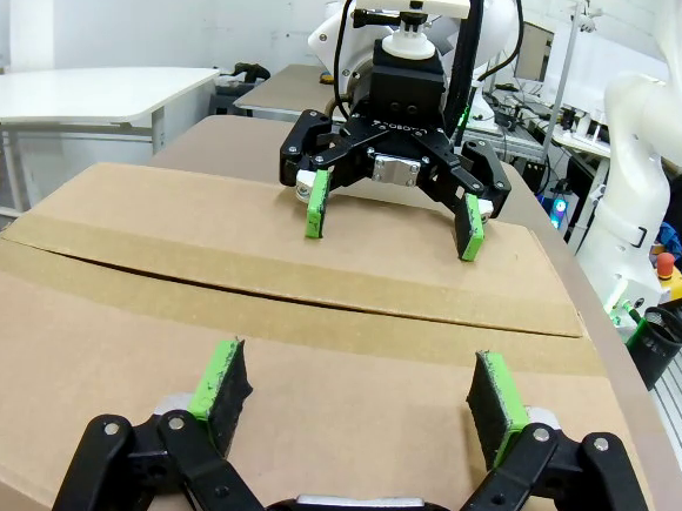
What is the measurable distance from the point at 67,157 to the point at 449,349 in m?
1.741

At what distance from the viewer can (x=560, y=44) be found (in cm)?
142.4

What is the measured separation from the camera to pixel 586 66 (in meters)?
1.377

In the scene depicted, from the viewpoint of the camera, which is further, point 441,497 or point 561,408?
point 561,408

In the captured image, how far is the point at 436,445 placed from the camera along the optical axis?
132 mm

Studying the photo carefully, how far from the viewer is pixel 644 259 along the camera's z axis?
55.0 centimetres

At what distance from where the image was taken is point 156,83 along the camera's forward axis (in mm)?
1011

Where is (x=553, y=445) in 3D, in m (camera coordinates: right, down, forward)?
(0.050, 0.045, 0.085)

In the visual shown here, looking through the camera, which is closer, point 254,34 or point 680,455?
point 680,455

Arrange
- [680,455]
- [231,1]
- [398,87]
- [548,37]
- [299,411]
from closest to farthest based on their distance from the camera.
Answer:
[299,411], [398,87], [680,455], [548,37], [231,1]

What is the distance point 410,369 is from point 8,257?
217 mm

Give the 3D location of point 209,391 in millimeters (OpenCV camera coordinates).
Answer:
(-35, 37, 108)

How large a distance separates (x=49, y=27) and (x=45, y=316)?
1717mm

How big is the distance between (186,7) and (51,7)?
4.014 ft

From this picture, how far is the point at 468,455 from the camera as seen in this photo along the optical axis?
130mm

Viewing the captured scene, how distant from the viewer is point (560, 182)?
74.38 inches

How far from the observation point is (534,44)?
1919 millimetres

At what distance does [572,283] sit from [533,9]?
9.844ft

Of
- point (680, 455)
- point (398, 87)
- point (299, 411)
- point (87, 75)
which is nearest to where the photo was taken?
point (299, 411)

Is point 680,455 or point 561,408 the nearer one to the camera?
point 561,408

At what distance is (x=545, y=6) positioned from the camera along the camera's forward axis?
8.213 feet

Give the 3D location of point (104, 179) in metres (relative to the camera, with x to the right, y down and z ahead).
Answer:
(-0.173, -0.056, 0.276)

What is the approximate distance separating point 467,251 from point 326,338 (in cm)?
11.1
